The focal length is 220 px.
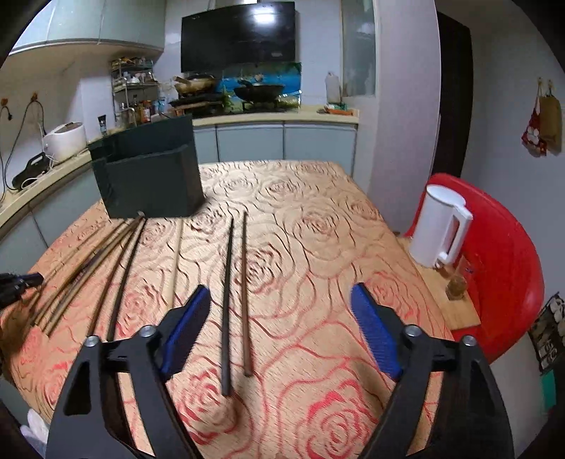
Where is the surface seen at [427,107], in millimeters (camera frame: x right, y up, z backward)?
(633, 533, -658)

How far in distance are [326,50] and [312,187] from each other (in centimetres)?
147.1

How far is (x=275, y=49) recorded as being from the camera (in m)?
1.10

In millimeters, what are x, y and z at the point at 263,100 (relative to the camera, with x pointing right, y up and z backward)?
(-106, 817, -1176)

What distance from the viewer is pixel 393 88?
64.7 cm

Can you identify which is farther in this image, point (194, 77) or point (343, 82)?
point (343, 82)

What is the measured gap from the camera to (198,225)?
318mm

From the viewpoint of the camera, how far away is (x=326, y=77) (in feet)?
4.20

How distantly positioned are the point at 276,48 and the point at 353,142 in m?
0.88

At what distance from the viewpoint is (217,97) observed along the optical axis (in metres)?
1.24

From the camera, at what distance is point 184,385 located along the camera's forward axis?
0.416 ft

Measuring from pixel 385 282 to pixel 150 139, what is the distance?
0.41 metres

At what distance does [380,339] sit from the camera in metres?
0.07

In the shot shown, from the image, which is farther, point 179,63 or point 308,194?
point 179,63

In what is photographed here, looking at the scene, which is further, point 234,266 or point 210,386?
point 234,266

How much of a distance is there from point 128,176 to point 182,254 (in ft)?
0.60

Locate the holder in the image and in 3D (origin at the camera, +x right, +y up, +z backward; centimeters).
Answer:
(152, 176), at (-20.4, 8.8, -29.6)

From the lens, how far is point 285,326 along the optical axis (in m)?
0.18
